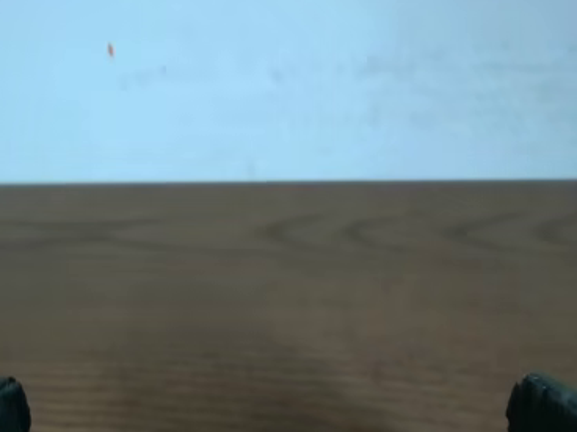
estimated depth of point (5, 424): 9 cm.
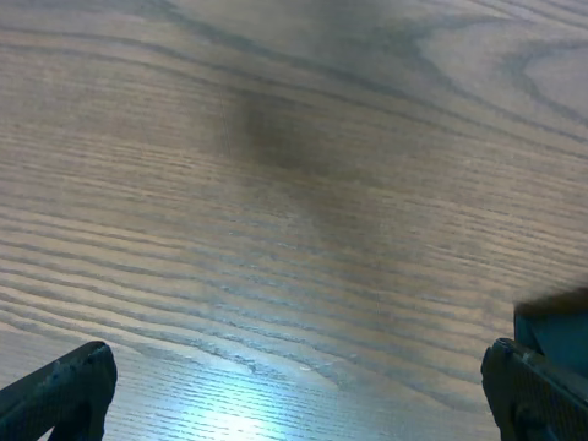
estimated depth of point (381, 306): 27 cm.
